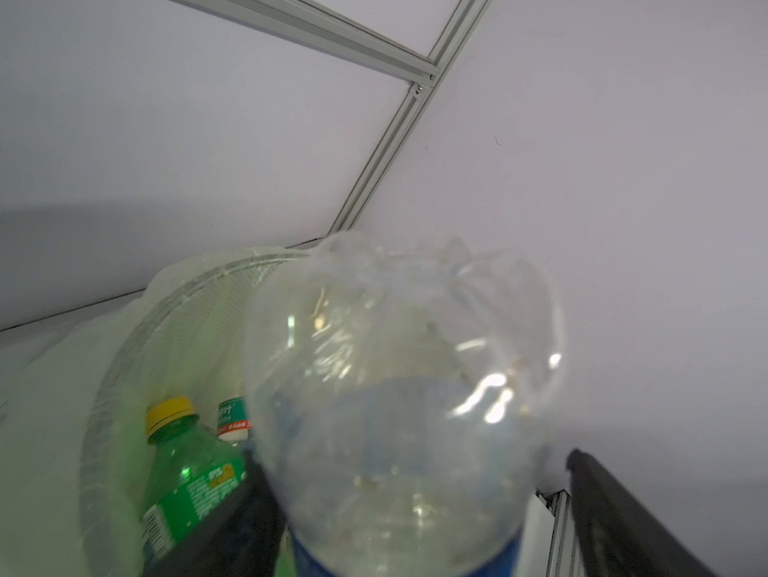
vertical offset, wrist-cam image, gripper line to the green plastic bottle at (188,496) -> Offset is 14.8 centimetres down.
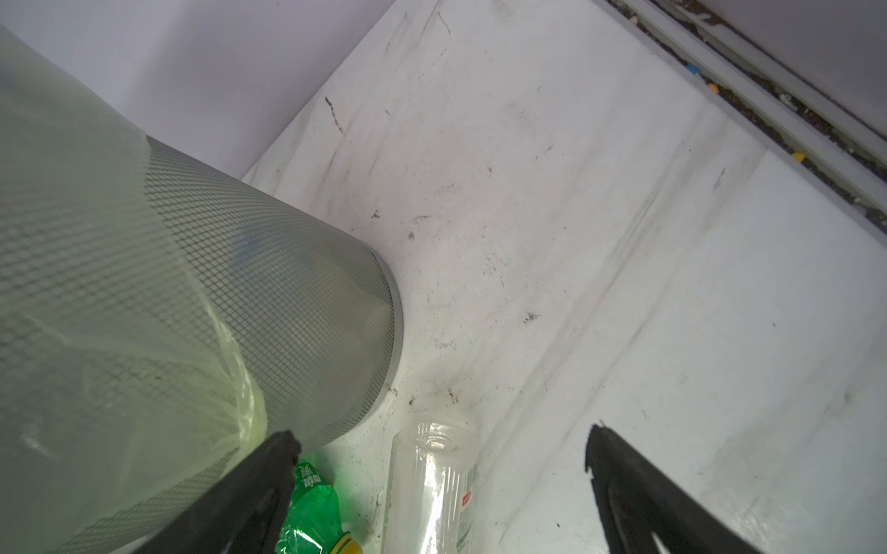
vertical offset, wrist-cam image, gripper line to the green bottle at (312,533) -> Offset is 23.0 centimetres down.
